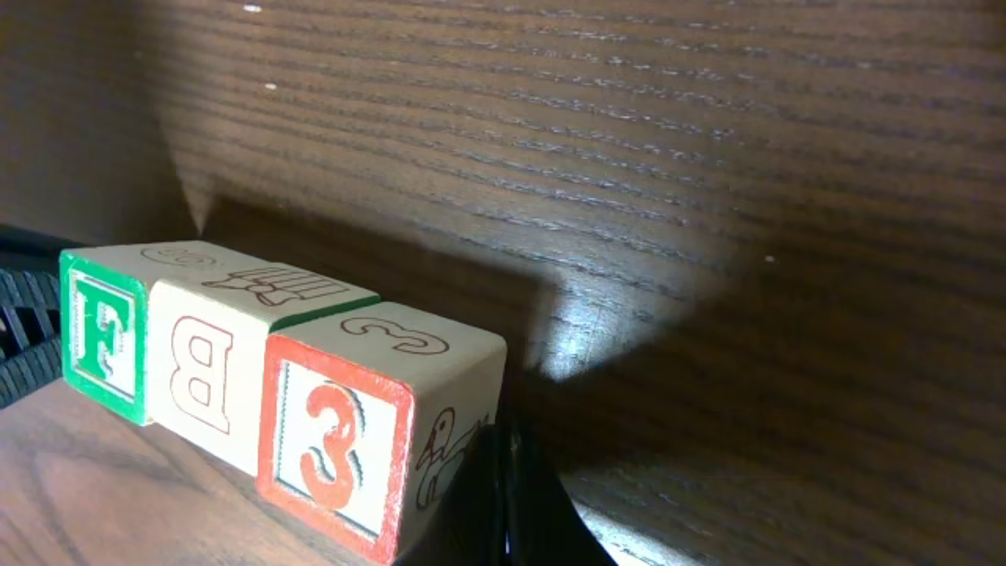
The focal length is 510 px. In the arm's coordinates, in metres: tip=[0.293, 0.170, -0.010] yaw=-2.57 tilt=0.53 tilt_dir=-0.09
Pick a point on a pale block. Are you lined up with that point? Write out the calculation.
Pale block: at (382, 371)
Going straight down, the gripper lands at: (497, 468)
Error right in the picture ≈ -0.006 m
Error up in the picture ≈ 0.024 m
Picture right, in the arm's axes = (cos(yaw), sin(yaw)) = (cos(-2.57), sin(-2.57)) = (-0.841, -0.541)
Picture up, in the arm's axes = (-sin(yaw), cos(yaw)) = (0.541, -0.841)
Move = error right × picture right + error up × picture up = -0.006 × (-0.841, -0.541) + 0.024 × (0.541, -0.841) = (0.018, -0.017) m
Target = tip + move = (0.293, 0.170) + (0.018, -0.017) = (0.311, 0.153) m
Length of the move = √(0.018² + (-0.017)²) = 0.025 m
Lined up (within 0.02 m)? 0.025 ≥ 0.02, so no
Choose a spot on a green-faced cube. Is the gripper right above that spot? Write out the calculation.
Green-faced cube: at (110, 275)
Going straight down, the gripper lands at: (497, 468)
Error right in the picture ≈ -0.069 m
Error up in the picture ≈ 0.036 m
Picture right, in the arm's axes = (cos(yaw), sin(yaw)) = (cos(-2.57), sin(-2.57)) = (-0.841, -0.541)
Picture up, in the arm's axes = (-sin(yaw), cos(yaw)) = (0.541, -0.841)
Move = error right × picture right + error up × picture up = -0.069 × (-0.841, -0.541) + 0.036 × (0.541, -0.841) = (0.078, 0.007) m
Target = tip + move = (0.293, 0.170) + (0.078, 0.007) = (0.371, 0.177) m
Length of the move = √(0.078² + 0.007²) = 0.078 m
Lined up (within 0.02 m)? 0.078 ≥ 0.02, so no
